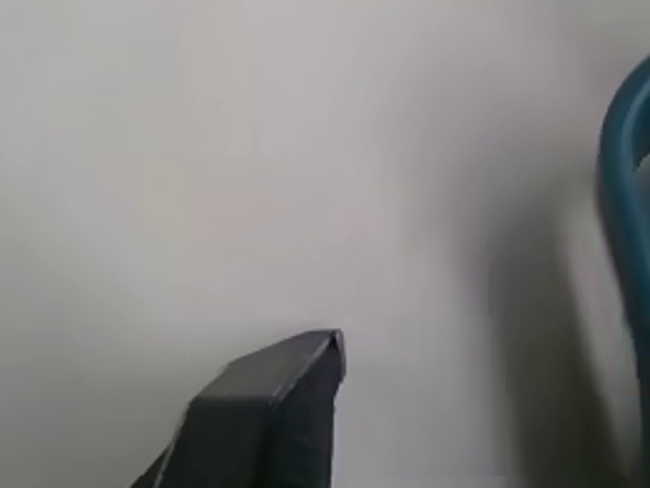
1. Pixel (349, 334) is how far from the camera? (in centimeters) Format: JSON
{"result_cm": 11.5}
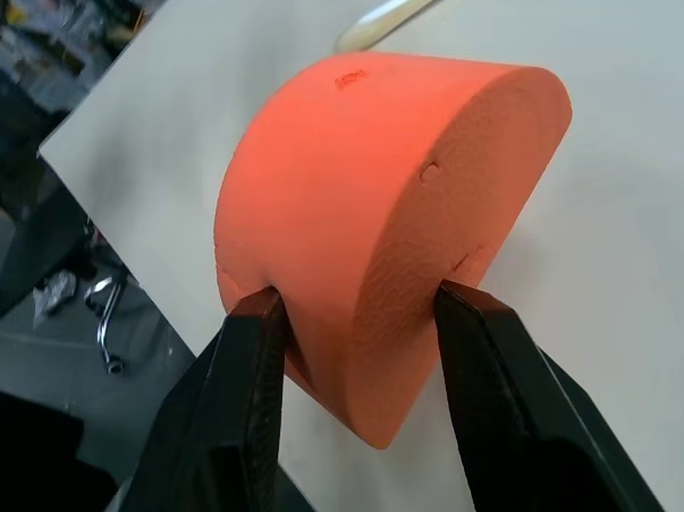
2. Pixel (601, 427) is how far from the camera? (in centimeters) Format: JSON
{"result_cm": 6.1}
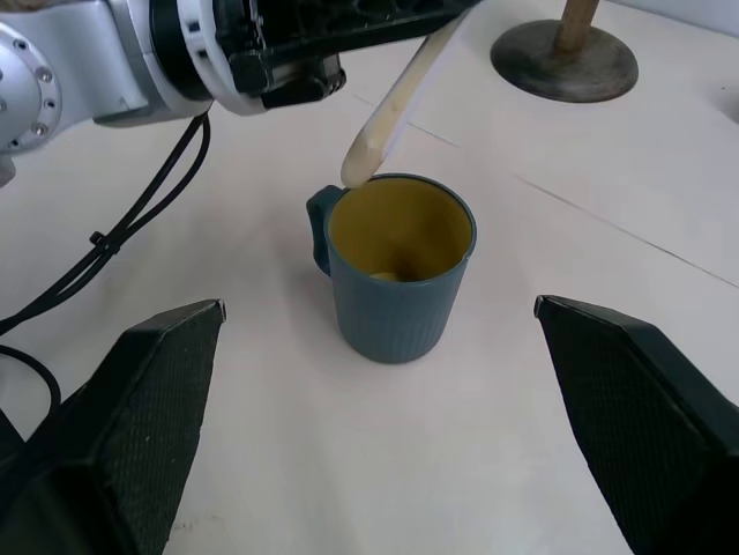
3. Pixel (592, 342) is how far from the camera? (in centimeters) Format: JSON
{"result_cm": 8.1}
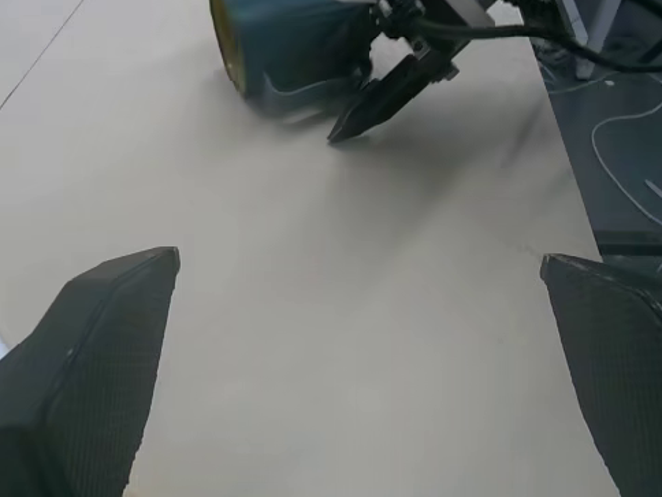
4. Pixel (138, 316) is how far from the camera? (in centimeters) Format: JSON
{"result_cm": 8.0}
